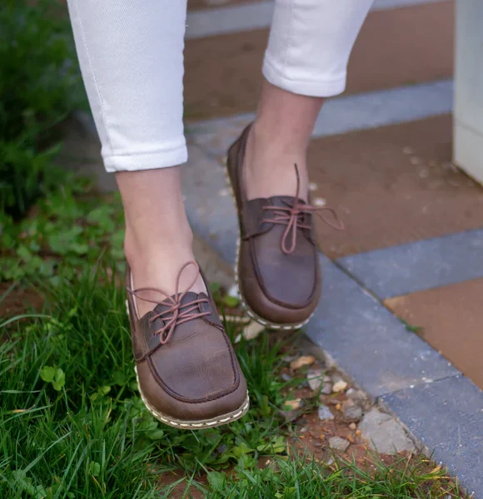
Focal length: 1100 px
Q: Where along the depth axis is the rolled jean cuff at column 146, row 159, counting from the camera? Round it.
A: 120 centimeters
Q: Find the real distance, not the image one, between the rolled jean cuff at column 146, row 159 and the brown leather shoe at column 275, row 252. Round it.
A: 23 centimeters
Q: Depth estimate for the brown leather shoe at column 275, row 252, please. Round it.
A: 135 centimeters
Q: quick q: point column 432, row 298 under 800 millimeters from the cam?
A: No
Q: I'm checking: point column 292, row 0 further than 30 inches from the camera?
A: Yes
